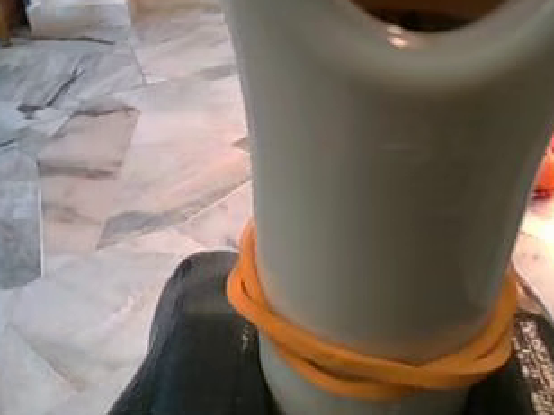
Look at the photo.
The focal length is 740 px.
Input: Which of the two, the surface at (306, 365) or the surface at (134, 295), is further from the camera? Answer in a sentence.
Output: Of the surface at (306, 365) and the surface at (134, 295), the one farther from the camera is the surface at (134, 295).
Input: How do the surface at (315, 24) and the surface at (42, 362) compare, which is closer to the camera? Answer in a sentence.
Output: The surface at (315, 24) and the surface at (42, 362) differ in depth, and the closer of them is the surface at (315, 24).
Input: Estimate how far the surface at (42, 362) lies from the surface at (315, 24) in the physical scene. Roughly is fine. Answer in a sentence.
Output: The surface at (42, 362) lies at a distance from the surface at (315, 24) of about 47 in.
